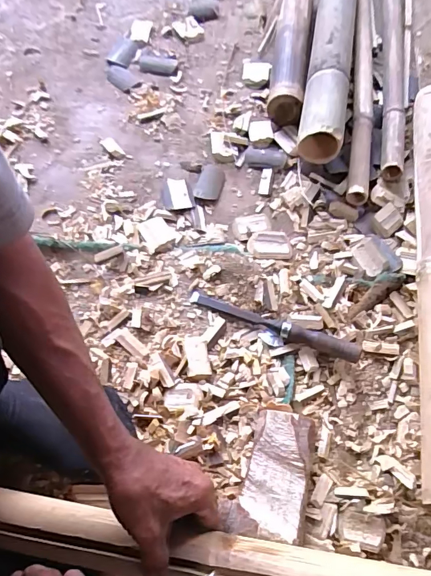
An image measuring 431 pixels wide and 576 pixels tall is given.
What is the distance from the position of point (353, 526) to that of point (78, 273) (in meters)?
0.487

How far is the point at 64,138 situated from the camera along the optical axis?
0.747m

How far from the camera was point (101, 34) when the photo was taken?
2.861 feet

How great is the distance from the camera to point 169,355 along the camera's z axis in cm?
56.2

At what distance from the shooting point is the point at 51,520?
41.6 cm

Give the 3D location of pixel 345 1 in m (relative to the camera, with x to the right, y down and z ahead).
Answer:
(0.227, -0.484, 0.779)

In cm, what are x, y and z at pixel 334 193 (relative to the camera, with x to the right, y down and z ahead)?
(19.1, -14.4, 67.9)

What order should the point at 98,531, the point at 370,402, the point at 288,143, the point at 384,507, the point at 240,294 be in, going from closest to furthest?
1. the point at 98,531
2. the point at 384,507
3. the point at 370,402
4. the point at 240,294
5. the point at 288,143

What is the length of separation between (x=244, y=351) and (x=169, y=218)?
248mm

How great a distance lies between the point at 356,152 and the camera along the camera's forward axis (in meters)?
0.690

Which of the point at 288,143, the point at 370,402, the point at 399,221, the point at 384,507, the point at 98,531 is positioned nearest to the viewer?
the point at 98,531

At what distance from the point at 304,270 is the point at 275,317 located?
0.094m

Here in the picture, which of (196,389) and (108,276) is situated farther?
(108,276)

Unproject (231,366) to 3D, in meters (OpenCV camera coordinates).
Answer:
(0.022, 0.109, 0.556)

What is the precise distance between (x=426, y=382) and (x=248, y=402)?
22.3 cm

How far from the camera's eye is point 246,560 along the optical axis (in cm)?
36.9

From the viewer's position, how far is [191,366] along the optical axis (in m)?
0.551

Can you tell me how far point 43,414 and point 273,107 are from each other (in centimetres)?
60.2

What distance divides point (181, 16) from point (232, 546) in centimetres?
93.4

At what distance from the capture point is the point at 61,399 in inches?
13.98

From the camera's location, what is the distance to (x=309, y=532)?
0.446 m

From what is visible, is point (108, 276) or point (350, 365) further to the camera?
point (108, 276)
